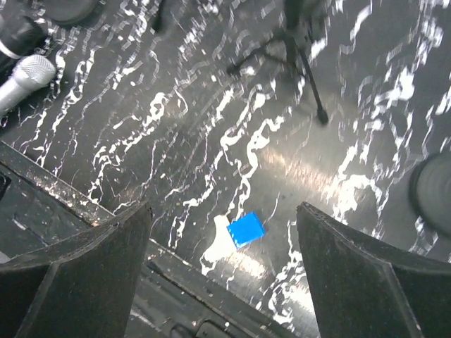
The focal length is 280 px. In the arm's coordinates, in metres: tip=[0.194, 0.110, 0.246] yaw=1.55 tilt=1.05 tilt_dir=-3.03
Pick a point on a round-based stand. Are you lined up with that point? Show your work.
Round-based stand: at (430, 189)
Going straight down, the gripper lands at: (263, 215)
Gap right in the image ≈ 0.198 m
Gap up in the image ≈ 0.029 m
Image right, in the arm's axes = (cos(yaw), sin(yaw)) = (cos(1.55), sin(1.55)) = (0.021, 1.000)
Image up, in the arm's axes = (-sin(yaw), cos(yaw)) = (-1.000, 0.021)
Move = gap right · image right + gap up · image up = 0.198 · (0.021, 1.000) + 0.029 · (-1.000, 0.021) = (-0.025, 0.199) m
Goal = tip + move = (0.194, 0.110) + (-0.025, 0.199) = (0.169, 0.309) m
Length of the move = √((-0.025)² + 0.199²) = 0.201 m
Lined up (within 0.02 m)? 0.201 ≥ 0.02, so no
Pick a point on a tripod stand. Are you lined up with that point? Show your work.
Tripod stand: at (297, 44)
Going straight down, the gripper lands at: (263, 215)
Gap right in the image ≈ 0.049 m
Gap up in the image ≈ 0.184 m
Image right, in the arm's axes = (cos(yaw), sin(yaw)) = (cos(1.55), sin(1.55)) = (0.021, 1.000)
Image up, in the arm's axes = (-sin(yaw), cos(yaw)) = (-1.000, 0.021)
Move = gap right · image right + gap up · image up = 0.049 · (0.021, 1.000) + 0.184 · (-1.000, 0.021) = (-0.183, 0.053) m
Goal = tip + move = (0.194, 0.110) + (-0.183, 0.053) = (0.011, 0.163) m
Length of the move = √((-0.183)² + 0.053²) = 0.191 m
Lined up (within 0.02 m)? 0.191 ≥ 0.02, so no
